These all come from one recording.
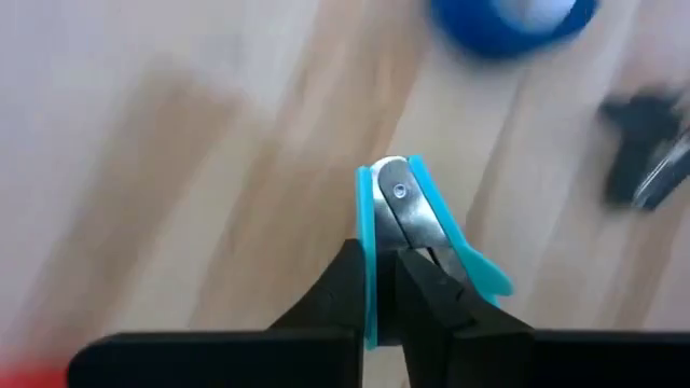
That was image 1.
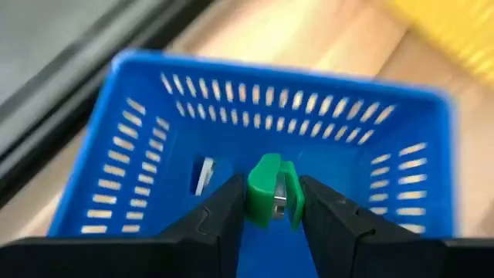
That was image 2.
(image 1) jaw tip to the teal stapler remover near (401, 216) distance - 1.5 cm
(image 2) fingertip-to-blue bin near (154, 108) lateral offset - 7.0 cm to the left
